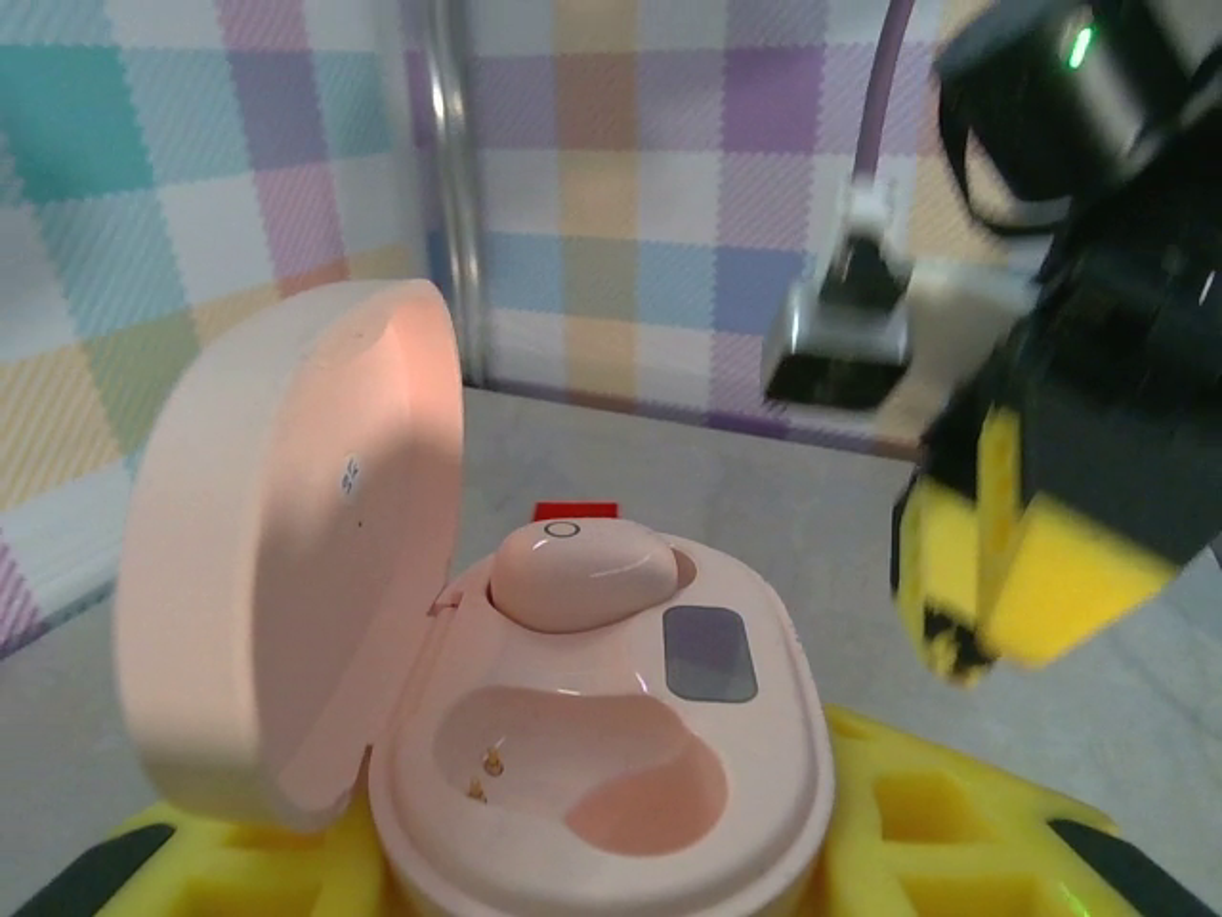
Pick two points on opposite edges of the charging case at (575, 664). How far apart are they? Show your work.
True size ≈ 5.4 cm
Edges: (141, 473), (833, 778)
Size in the image = √((833 − 141)² + (778 − 473)²) = 756 px
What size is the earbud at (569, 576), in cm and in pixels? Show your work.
True size ≈ 2.0 cm
Edges: (491, 576), (678, 576)
Size in the image = 678 − 491 = 187 px
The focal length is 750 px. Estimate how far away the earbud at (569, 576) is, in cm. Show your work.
Distance = focal length × true size / size in the image = 750 × 2.0 / 187 = 8.0 cm
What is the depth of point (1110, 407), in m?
0.186
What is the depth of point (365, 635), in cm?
8.0
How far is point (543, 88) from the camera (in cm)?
75.7
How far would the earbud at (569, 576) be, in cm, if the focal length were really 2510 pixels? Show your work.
Distance = focal length × true size / size in the image = 2510 × 2.0 / 187 = 26.8 cm
